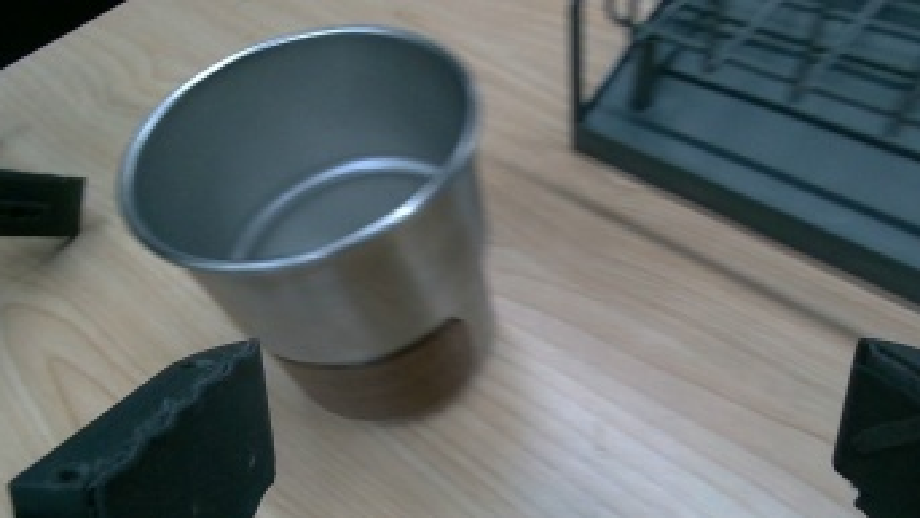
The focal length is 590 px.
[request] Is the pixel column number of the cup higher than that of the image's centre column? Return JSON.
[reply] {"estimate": "no"}
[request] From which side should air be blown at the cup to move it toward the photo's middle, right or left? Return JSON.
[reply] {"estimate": "left"}
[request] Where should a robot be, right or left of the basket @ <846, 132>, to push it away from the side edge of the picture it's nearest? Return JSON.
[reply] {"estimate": "right"}
